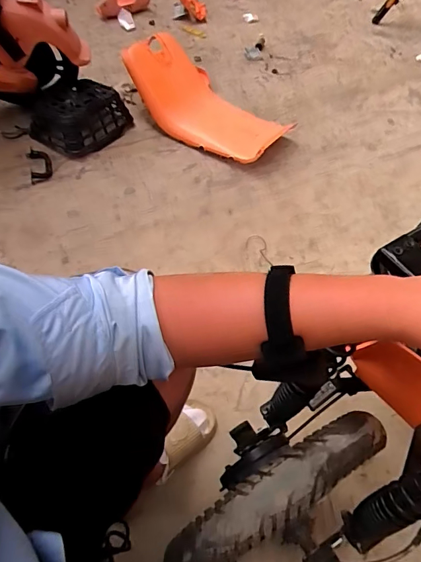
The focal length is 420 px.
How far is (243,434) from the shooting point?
66.9cm

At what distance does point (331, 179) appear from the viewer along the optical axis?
1540 mm

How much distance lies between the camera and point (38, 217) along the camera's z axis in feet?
4.198

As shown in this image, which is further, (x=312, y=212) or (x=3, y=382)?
(x=312, y=212)

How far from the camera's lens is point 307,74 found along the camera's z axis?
1961 mm

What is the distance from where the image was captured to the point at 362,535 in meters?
0.558

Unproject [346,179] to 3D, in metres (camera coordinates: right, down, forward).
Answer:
(0.505, -0.377, 1.550)

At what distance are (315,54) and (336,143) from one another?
2.493 ft

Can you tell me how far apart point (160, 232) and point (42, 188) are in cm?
43.8

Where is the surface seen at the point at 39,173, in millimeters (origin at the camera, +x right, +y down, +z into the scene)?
(-566, -356, 1377)

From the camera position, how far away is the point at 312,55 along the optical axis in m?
2.110

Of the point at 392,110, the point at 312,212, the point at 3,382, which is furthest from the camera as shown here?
the point at 392,110

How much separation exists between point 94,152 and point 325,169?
0.840 meters

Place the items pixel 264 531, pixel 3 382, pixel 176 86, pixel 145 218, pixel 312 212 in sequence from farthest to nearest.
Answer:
pixel 176 86 > pixel 312 212 > pixel 145 218 > pixel 264 531 > pixel 3 382

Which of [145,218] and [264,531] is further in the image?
[145,218]

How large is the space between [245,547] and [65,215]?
107.1cm

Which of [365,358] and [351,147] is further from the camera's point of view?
[351,147]

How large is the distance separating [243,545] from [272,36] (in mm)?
2252

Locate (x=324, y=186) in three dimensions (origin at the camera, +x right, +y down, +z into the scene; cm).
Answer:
(41.4, -34.2, 151.4)

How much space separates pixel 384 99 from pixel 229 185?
977 millimetres

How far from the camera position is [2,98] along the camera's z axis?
1.574m

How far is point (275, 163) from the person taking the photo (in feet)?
5.035

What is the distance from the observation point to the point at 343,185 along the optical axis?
1.537m
